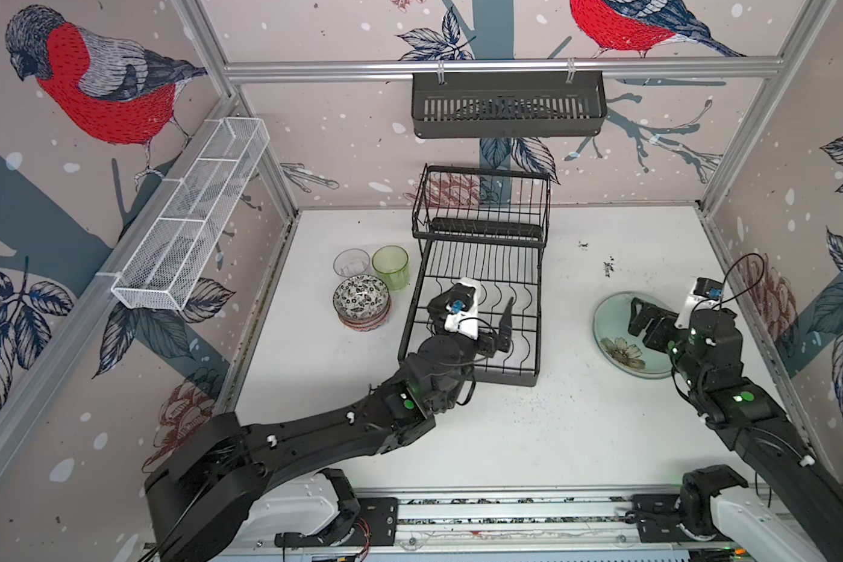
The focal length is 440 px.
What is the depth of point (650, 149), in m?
1.14
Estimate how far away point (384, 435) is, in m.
0.55
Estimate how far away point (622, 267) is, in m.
1.10
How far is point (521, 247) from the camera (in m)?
0.85
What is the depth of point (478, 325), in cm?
96.7
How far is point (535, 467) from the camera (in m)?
0.81
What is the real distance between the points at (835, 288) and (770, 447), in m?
0.46
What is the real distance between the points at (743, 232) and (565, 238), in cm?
44.4
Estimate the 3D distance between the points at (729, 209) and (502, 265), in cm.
65.5
